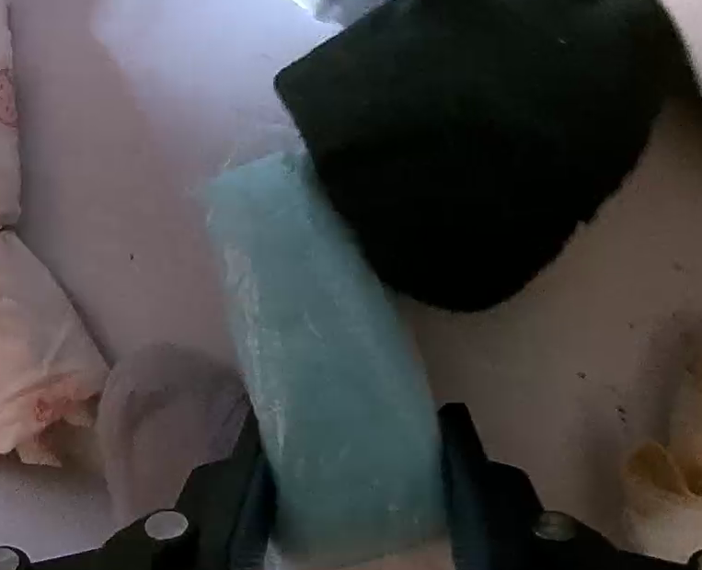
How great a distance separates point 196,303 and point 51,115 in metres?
0.105

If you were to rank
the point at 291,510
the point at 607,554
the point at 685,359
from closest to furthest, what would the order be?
the point at 607,554, the point at 291,510, the point at 685,359

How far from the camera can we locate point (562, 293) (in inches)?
7.11

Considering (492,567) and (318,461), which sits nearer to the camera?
(492,567)

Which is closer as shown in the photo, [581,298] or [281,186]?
[281,186]

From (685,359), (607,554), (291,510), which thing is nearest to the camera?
(607,554)

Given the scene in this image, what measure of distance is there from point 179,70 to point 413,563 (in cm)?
18.1

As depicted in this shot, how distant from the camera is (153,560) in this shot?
0.071m

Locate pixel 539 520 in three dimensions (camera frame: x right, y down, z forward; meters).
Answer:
(0.029, 0.037, 0.080)

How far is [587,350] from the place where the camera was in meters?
0.181

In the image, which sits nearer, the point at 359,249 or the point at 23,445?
the point at 359,249

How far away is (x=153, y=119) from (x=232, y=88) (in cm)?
3.4

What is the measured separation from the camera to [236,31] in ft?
0.620

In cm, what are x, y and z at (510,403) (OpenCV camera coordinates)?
(5.5, 4.1, 18.8)

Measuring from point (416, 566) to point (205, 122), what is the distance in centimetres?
16.2

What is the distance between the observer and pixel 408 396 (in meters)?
0.111

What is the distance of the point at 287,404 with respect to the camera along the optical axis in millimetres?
110

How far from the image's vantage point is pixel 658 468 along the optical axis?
146 millimetres

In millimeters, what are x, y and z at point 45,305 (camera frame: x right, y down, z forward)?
(-119, 9, 198)

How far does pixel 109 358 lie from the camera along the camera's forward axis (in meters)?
0.216

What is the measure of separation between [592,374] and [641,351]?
1.9 cm

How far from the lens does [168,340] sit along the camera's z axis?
20.9 centimetres

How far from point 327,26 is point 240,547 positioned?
166 millimetres
